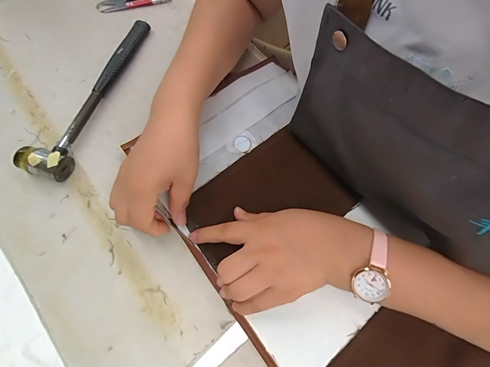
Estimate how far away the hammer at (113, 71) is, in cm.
36.1
